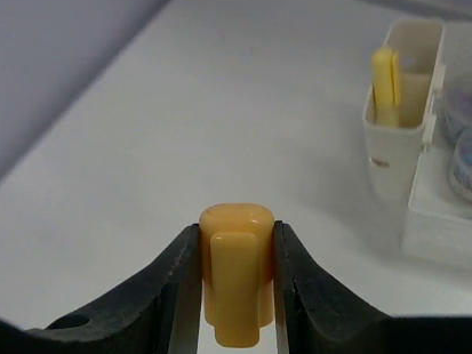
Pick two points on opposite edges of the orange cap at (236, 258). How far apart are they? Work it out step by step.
Physical span ≈ 4.5 cm
Endpoints: (236, 203), (236, 347)
Span in the image = 347 − 203 = 144 px
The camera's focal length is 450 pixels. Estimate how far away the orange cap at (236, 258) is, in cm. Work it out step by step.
Depth = focal length × physical span / span in the image = 450 × 4.5 / 144 = 14.1 cm
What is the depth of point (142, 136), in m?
0.559
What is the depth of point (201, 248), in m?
0.133
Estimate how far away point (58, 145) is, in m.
0.582
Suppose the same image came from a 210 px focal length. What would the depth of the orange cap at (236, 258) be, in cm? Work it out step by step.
Depth = focal length × physical span / span in the image = 210 × 4.5 / 144 = 6.6 cm
